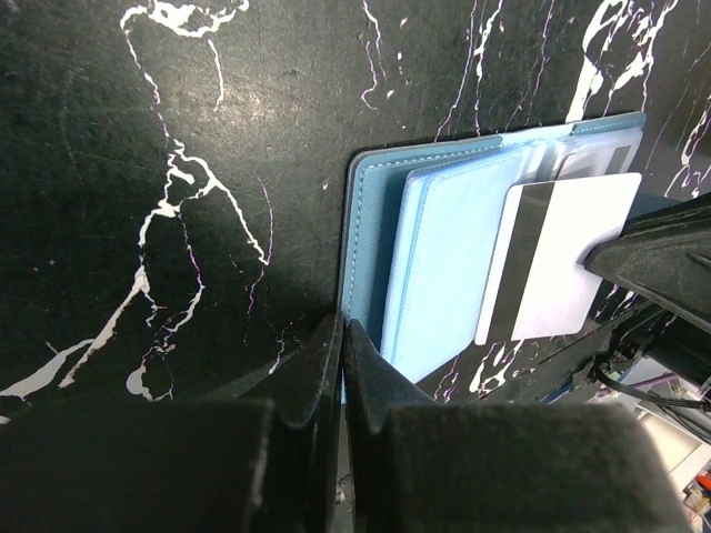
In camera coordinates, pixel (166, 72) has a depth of 0.082 m.
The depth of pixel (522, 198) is 0.158 m.
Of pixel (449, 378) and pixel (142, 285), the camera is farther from pixel (449, 378).
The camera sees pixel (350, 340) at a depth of 0.119 m.
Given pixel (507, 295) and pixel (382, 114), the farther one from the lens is pixel (507, 295).
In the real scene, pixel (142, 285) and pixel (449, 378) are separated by 0.171 m, point to point.
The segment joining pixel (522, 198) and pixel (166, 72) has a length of 0.125 m.
